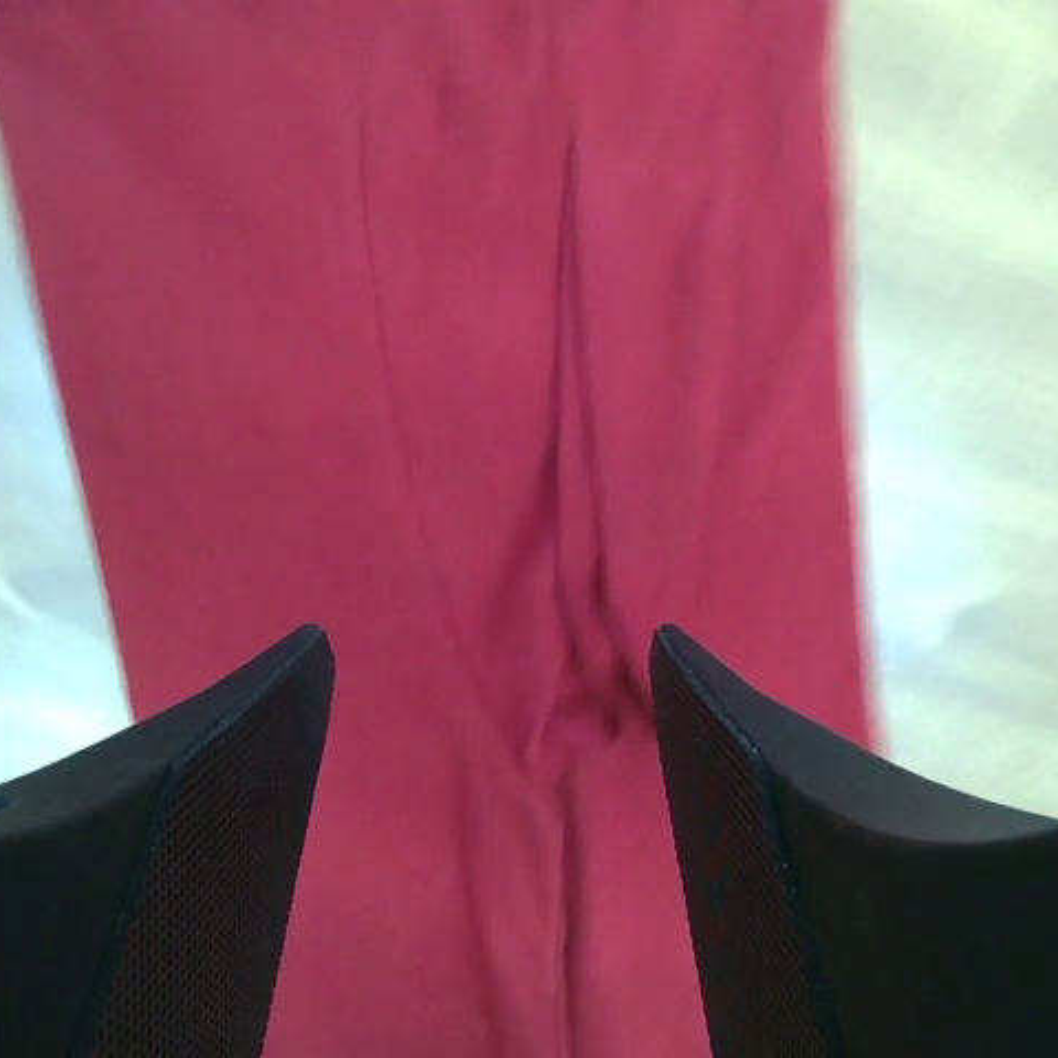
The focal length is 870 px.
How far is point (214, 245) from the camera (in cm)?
24.1
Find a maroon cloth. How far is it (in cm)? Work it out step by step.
Location: (439, 298)
Edge pixels: (97, 541), (850, 500)
Apparent size = √((850 - 97)² + (541 - 500)²) = 754 px
Physical size ≈ 23.5 cm
Depth = focal length · physical size / apparent size = 870 · 23.5 / 754 = 27.1 cm
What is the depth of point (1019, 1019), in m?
0.045
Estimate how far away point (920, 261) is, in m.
0.282
